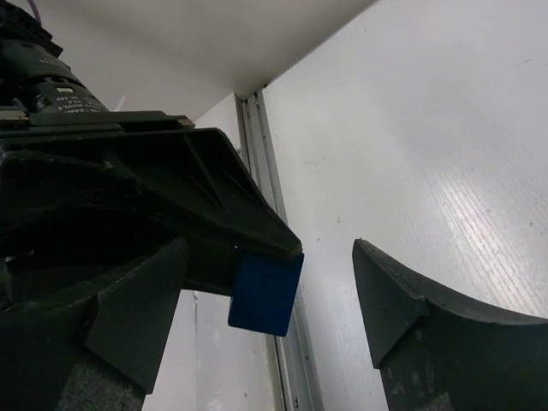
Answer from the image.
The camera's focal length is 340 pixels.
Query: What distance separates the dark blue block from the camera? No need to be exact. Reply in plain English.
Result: The depth of the dark blue block is 16 centimeters.
